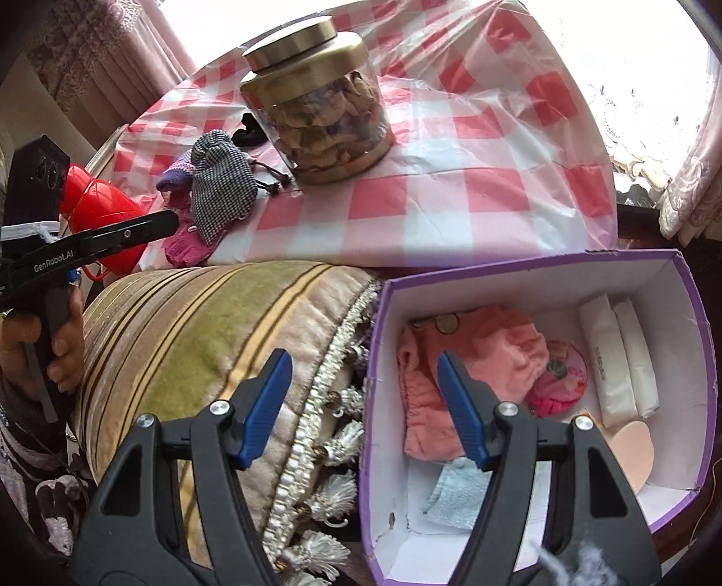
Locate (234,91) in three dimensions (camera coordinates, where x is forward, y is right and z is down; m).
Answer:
(0.545, -0.343, -0.497)

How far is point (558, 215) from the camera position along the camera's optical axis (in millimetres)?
194

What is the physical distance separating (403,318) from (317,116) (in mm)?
206

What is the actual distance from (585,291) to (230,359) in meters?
0.305

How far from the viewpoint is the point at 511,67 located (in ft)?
0.709

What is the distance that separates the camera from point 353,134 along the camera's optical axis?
256 mm

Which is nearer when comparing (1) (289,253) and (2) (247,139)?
(1) (289,253)

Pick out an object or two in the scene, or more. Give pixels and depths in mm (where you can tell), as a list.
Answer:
- pink cloth (488, 352): 209 mm
- peach sponge (632, 451)
- tasselled cushion (203, 338): 149 mm
- purple box (704, 361)

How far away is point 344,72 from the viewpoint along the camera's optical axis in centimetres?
19.3

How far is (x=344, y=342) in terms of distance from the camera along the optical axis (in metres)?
0.179

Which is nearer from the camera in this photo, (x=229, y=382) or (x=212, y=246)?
(x=229, y=382)

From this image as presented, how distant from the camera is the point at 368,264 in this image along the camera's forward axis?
0.241 meters

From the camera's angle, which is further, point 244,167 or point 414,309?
point 244,167

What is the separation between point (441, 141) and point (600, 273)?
0.216 metres

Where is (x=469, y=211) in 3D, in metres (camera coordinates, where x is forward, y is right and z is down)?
(0.225, 0.091, -0.060)

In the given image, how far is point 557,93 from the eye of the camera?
0.616 feet

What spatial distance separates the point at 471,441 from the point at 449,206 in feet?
0.671

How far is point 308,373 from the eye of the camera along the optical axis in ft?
0.498
